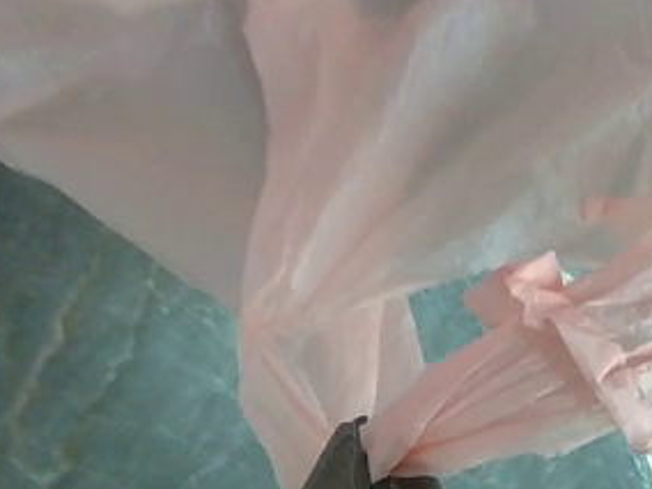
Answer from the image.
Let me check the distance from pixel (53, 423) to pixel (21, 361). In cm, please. 2.2
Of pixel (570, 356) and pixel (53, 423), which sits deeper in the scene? pixel (53, 423)
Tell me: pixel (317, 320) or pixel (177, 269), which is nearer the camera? pixel (317, 320)
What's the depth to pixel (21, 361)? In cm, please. 28.5
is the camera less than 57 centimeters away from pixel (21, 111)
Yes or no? Yes.
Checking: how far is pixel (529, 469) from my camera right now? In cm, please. 36.9
